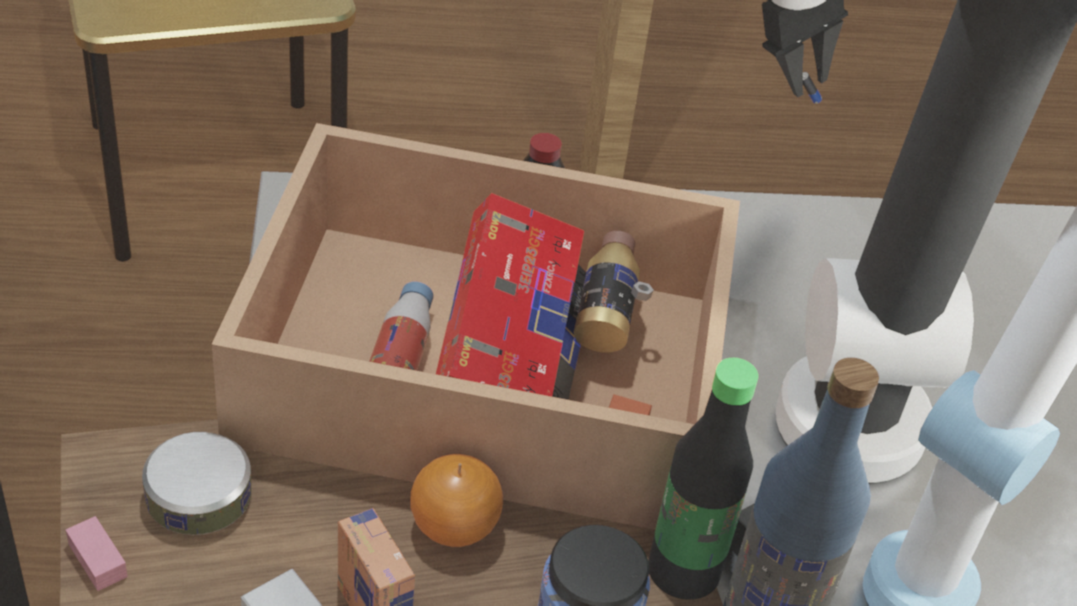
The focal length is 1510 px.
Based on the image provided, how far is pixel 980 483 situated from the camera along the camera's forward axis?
1.075 m

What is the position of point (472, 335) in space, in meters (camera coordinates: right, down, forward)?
(-0.053, 0.026, 1.218)

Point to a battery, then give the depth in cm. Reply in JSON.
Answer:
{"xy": [811, 88], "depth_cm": 156.4}

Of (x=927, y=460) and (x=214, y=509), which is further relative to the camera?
(x=927, y=460)

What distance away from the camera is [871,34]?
3.373 metres

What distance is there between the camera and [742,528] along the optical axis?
122.0cm

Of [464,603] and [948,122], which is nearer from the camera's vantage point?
[948,122]

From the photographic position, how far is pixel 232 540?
1202mm

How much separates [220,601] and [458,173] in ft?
1.503

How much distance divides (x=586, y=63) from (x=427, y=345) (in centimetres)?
190.0

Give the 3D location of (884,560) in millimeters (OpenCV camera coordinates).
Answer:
(278, 207, 1208)

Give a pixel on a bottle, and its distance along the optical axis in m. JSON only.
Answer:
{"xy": [706, 489], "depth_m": 1.110}

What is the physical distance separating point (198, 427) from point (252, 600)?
22.1cm

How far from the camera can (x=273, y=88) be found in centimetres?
301.6

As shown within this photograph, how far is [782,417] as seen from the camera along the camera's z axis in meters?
1.332

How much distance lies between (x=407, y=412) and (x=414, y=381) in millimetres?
36

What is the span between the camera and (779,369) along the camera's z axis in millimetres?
1405

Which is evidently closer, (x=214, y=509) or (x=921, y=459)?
(x=214, y=509)

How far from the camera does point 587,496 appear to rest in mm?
1237
